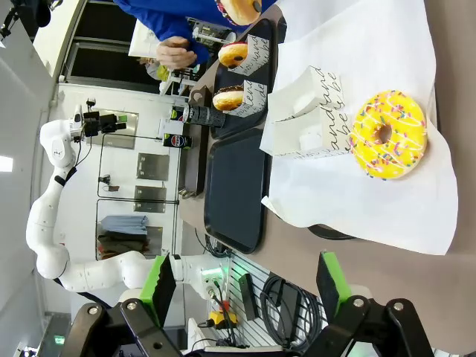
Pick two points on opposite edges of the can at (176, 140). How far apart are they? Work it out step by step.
True span ≈ 11.2 cm
Endpoints: (163, 139), (191, 143)
Span in the image = √((191 − 163)² + (143 − 139)²) = 28 px
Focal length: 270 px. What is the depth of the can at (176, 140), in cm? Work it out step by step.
Distance = focal length × true span / span in the image = 270 × 11.2 / 28 = 108.0 cm
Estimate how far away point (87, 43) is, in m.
3.445
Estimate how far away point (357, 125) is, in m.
0.274
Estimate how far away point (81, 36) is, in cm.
339.2
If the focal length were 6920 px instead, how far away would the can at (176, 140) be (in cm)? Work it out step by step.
Distance = focal length × true span / span in the image = 6920 × 11.2 / 28 = 2768.0 cm
